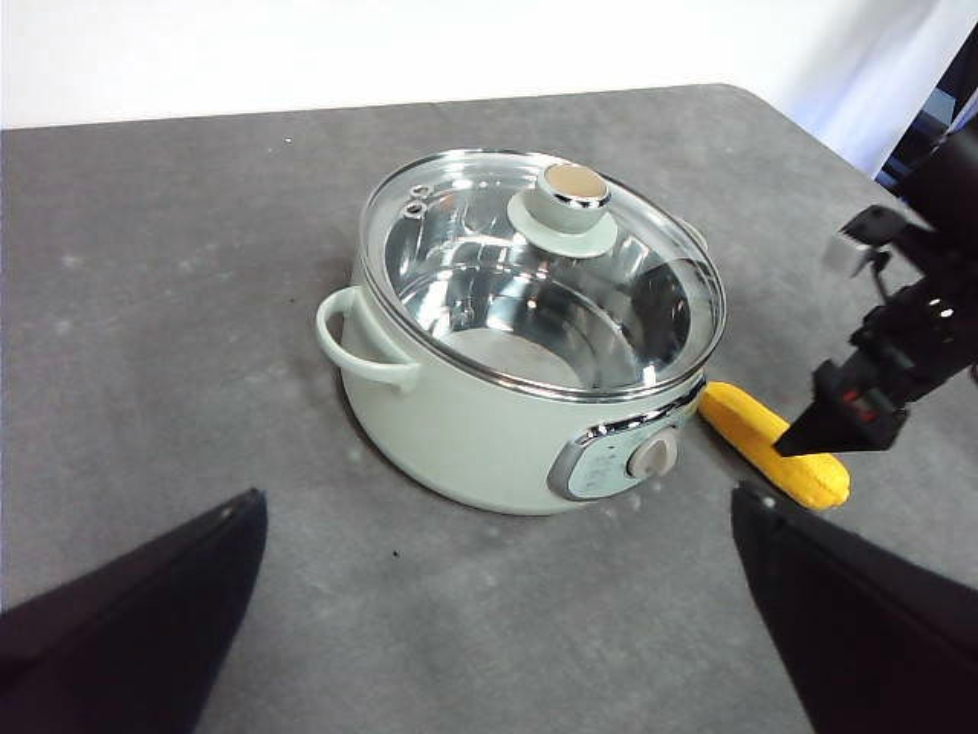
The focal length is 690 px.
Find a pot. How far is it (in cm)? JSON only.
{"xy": [535, 314], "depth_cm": 56.6}
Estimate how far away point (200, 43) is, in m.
0.672
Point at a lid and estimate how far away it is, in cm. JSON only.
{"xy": [524, 266], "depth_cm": 53.2}
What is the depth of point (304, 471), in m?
0.459
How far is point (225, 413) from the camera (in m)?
0.476
